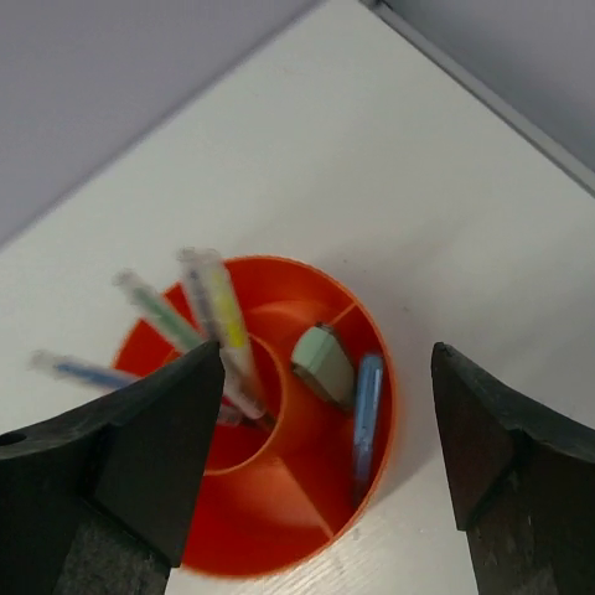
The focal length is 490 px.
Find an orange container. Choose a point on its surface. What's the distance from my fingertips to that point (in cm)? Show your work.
Where the fingertips would meet: pixel (325, 356), depth ≈ 14.9 cm
Orange container: pixel (274, 505), depth ≈ 27.4 cm
Forward = object depth − fingertip depth = 27.4 − 14.9 = 12.5 cm
Right of the fingertips ≈ -3.4 cm
Down from the fingertips ≈ 10.1 cm
Straight-line distance = √(forward² + right² + down²) = √(12.5² + (-3.4)² + 10.1²) = 16.4 cm
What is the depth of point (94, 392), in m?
0.36
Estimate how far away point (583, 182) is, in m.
0.34
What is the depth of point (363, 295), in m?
0.34
